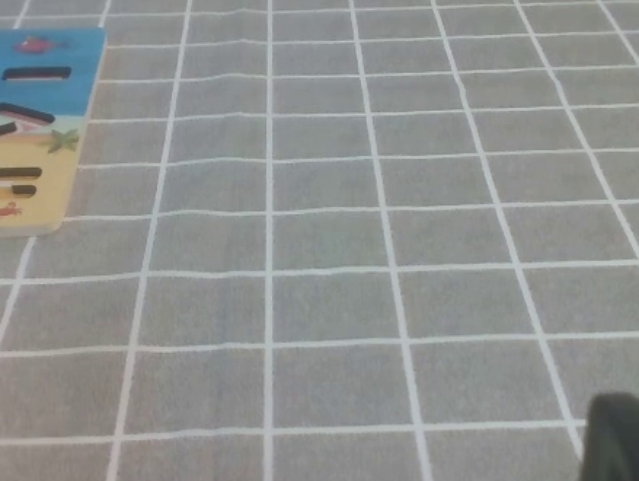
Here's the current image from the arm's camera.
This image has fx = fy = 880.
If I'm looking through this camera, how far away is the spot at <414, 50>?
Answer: 19.9 in
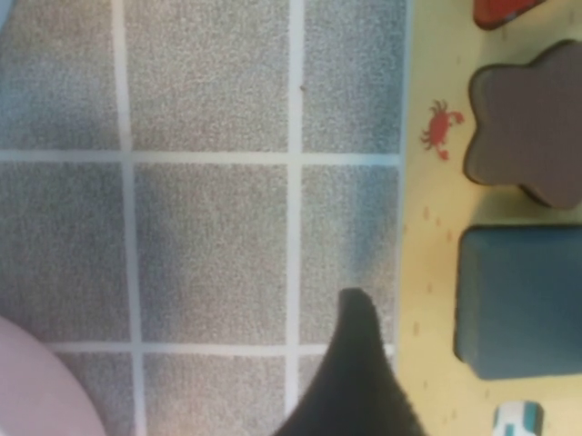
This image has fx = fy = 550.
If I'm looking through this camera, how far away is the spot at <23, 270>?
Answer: 5.3 in
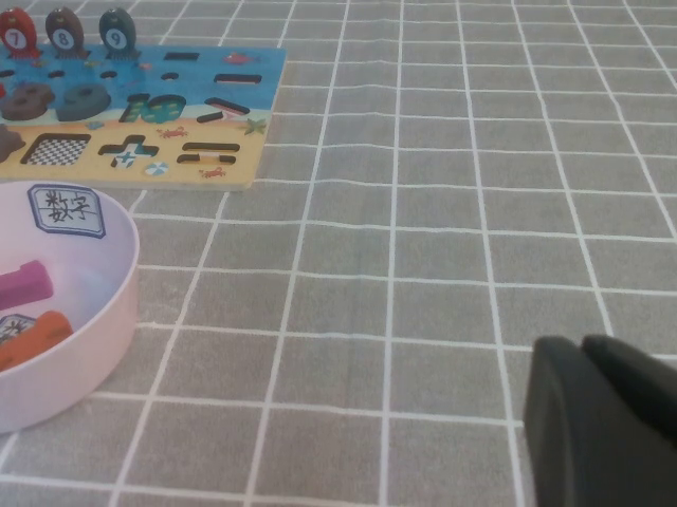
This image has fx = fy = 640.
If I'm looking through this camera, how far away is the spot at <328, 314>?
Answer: 11.9 in
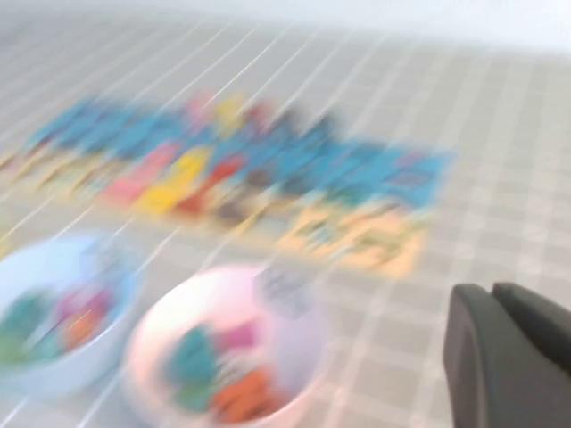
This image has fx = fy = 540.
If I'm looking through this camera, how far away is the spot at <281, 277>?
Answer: 14.9 in
